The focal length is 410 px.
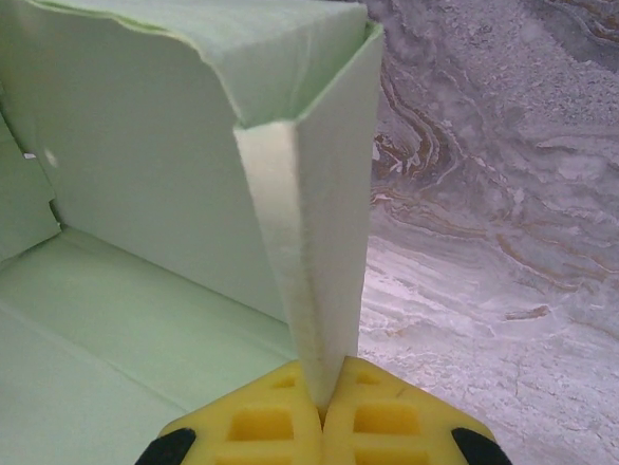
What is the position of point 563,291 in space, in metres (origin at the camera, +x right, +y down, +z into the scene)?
(0.149, 0.034, 0.237)

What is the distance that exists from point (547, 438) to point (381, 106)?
23.1cm

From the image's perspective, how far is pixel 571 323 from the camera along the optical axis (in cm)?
23.4

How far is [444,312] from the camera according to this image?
0.854ft

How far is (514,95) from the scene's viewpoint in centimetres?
25.6

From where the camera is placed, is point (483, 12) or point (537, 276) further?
point (483, 12)

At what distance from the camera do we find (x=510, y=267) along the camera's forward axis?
249 millimetres

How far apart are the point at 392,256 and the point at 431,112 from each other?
0.100m

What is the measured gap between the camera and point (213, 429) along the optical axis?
6.5 centimetres

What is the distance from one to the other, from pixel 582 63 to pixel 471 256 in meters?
0.135

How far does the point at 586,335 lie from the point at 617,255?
0.049 metres

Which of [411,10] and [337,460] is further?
[411,10]

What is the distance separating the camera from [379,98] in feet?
0.948

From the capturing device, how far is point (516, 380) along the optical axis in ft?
0.793

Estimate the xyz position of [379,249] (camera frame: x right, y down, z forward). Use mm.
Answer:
(48, 12, 279)

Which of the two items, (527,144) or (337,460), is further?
(527,144)

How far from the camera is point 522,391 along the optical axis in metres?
0.240

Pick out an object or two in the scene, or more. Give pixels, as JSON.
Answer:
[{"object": "box floor", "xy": [96, 334]}, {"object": "upright wall", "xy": [317, 239]}]
